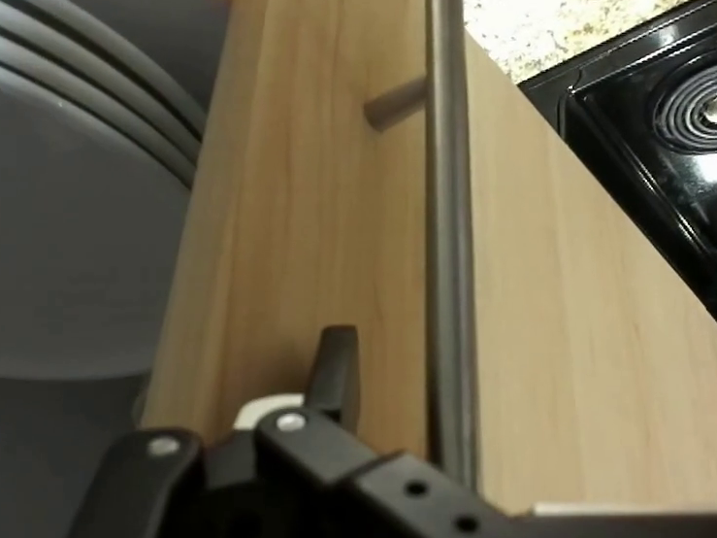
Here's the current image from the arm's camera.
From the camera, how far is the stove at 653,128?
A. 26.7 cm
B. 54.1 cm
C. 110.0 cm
C. 110.0 cm
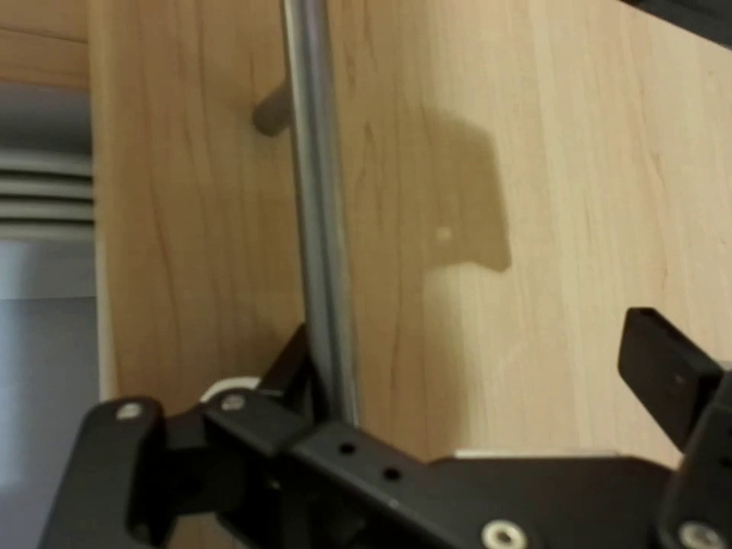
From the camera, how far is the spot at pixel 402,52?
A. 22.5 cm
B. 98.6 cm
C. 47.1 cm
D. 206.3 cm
A. 22.5 cm
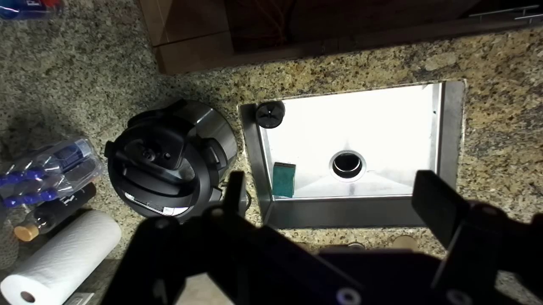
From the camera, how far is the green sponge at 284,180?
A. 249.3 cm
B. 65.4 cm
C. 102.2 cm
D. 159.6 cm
C. 102.2 cm
